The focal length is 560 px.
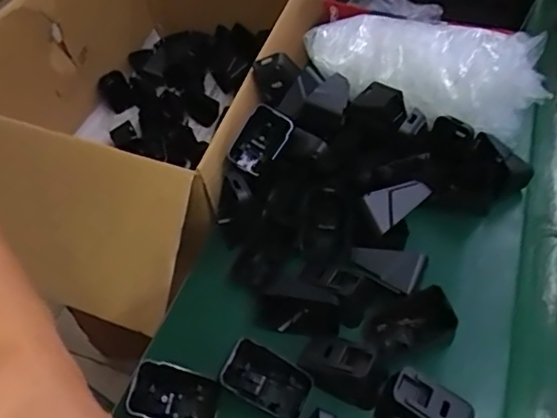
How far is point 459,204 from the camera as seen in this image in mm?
579

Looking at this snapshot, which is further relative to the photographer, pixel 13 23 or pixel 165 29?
pixel 165 29

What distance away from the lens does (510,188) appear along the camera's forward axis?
0.581 metres

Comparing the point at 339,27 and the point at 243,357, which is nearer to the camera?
the point at 243,357

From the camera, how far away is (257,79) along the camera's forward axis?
0.633 metres

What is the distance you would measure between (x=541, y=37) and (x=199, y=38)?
1.965 ft

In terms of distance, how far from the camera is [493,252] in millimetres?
542

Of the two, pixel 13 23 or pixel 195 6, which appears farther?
pixel 195 6

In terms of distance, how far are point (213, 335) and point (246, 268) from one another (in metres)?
0.071

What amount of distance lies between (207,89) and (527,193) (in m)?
0.605

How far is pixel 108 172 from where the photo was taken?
52.5cm

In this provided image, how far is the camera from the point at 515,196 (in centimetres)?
58.3

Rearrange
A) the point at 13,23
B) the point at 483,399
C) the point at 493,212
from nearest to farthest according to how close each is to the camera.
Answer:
the point at 483,399 < the point at 493,212 < the point at 13,23

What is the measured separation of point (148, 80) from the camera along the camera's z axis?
1008 millimetres

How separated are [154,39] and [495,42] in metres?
0.707

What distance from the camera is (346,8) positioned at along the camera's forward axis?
0.688 metres

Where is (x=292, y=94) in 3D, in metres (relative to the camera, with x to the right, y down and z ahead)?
(0.015, -0.126, 0.616)

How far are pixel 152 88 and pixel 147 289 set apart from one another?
549mm

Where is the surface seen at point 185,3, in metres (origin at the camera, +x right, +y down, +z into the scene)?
(-0.163, -0.361, 0.982)

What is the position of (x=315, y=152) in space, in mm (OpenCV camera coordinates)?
(37, -56, 557)

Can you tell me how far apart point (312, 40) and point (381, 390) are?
37.2cm

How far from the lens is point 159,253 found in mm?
528

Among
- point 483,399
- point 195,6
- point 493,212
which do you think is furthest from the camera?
point 195,6
